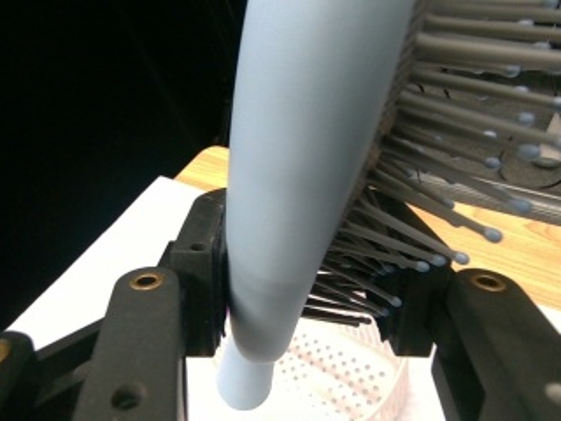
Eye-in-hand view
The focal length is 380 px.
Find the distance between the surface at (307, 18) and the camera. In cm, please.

Looks like 4.5 cm.

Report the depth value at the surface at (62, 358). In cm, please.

6.4 cm.

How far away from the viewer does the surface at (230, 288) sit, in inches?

3.3 in.

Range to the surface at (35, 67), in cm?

I'd say 92.4 cm.

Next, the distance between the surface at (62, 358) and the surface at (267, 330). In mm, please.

I'd say 42 mm.

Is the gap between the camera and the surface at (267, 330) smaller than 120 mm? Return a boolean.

True

